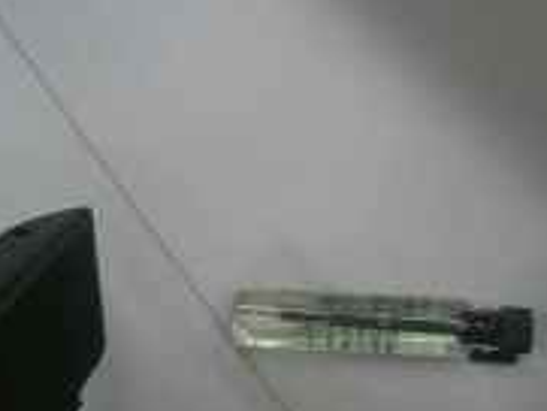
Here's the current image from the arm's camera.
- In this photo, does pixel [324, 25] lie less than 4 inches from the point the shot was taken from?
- no
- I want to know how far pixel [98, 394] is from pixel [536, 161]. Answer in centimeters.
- approximately 9.5 centimeters
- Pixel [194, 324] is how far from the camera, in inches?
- approximately 4.9 inches
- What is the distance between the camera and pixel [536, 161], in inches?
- approximately 5.0 inches
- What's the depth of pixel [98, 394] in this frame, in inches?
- approximately 4.8 inches
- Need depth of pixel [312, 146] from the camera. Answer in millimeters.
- approximately 134 millimeters
